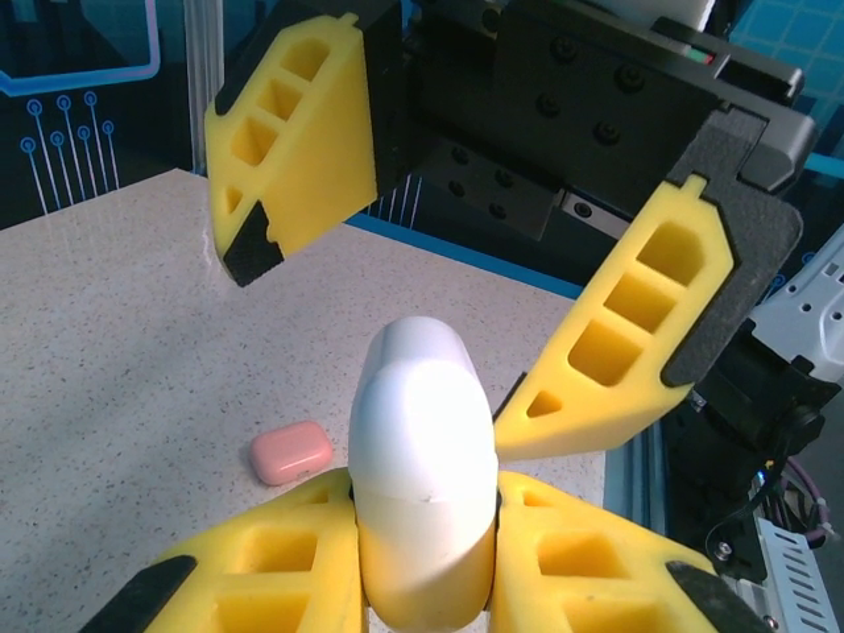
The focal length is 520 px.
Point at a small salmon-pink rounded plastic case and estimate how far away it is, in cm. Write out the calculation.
Location: (294, 451)
Edge pixels: (253, 465), (328, 440)
Size in pixels = √((328 - 253)² + (465 - 440)²) = 79 px
Real size ≈ 5.7 cm
Depth = focal length · real size / size in pixels = 520 · 5.7 / 79 = 37.5 cm
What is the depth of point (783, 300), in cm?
36.9
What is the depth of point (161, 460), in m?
0.380
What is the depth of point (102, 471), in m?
0.364
